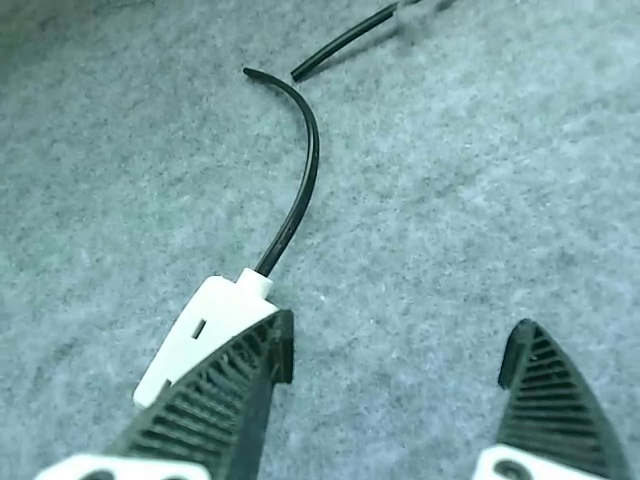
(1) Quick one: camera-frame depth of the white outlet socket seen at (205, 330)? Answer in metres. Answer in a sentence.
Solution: In camera coordinates, the white outlet socket seen at (205, 330) has a depth of 0.147 metres.
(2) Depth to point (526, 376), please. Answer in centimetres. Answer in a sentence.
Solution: From the viewpoint of this photo, point (526, 376) is 9.6 centimetres away.
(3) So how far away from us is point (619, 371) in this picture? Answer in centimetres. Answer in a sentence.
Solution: From the lens, point (619, 371) is about 12.8 centimetres away.
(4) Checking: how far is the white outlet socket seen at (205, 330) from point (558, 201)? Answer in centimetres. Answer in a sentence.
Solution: The segment joining the white outlet socket seen at (205, 330) and point (558, 201) has a length of 12.3 centimetres.
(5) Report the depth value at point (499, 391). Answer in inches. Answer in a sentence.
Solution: Point (499, 391) lies at roughly 5.3 inches from the camera.
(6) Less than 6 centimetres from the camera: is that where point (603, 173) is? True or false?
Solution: False
